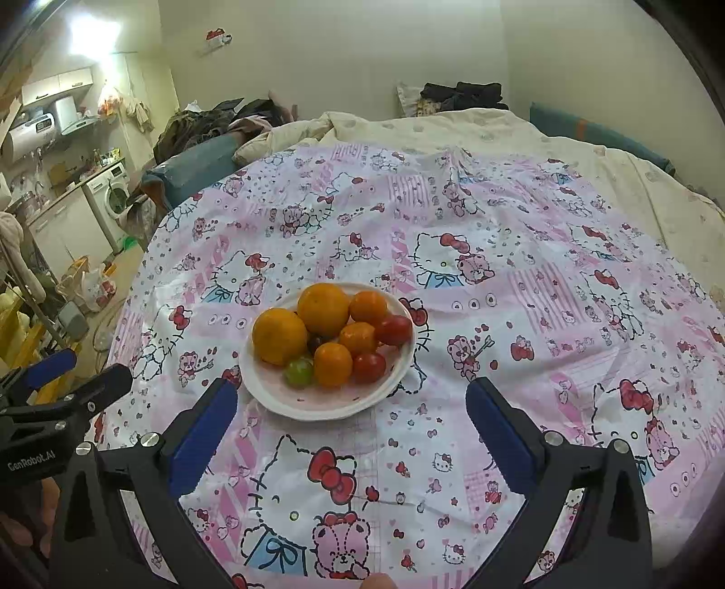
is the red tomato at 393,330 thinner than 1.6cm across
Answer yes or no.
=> no
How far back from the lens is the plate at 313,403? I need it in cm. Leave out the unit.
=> 26.5
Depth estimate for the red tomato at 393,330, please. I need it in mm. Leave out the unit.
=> 280
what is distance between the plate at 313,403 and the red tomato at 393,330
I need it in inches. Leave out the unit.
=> 4.3
